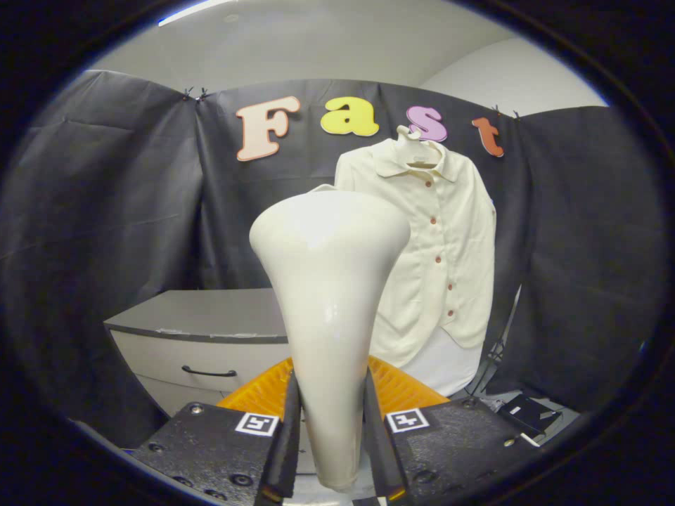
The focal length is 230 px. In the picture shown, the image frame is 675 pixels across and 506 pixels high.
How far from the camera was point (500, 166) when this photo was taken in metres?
0.85

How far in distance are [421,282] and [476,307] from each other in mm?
195

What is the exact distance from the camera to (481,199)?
0.49 m

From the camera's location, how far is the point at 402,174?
1.538ft

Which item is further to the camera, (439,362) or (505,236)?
(505,236)

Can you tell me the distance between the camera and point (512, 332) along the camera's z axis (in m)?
0.97

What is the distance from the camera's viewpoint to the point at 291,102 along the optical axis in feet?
2.26

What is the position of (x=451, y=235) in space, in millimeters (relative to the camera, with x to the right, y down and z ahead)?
(261, -48, 485)

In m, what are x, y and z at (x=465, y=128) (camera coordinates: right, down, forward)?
(0.603, -0.682, 0.805)

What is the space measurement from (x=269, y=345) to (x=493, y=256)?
1.873ft

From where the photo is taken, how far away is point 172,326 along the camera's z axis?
327 mm

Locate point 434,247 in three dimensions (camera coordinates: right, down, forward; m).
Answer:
(0.213, -0.015, 0.477)

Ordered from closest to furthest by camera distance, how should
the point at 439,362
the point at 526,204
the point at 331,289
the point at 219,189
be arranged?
the point at 331,289 < the point at 439,362 < the point at 219,189 < the point at 526,204

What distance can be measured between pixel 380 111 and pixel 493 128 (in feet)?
2.14

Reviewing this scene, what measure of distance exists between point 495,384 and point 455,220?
1368 mm

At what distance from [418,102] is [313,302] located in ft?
3.64

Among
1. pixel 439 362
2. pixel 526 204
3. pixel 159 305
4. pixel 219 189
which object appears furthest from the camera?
pixel 526 204

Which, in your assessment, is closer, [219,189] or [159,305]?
[159,305]

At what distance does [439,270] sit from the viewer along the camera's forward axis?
1.557 ft

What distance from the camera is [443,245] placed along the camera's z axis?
1.568 ft

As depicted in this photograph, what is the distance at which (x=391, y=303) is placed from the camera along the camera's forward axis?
46.4 centimetres

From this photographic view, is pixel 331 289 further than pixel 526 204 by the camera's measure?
No

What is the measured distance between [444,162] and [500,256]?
27.49 inches
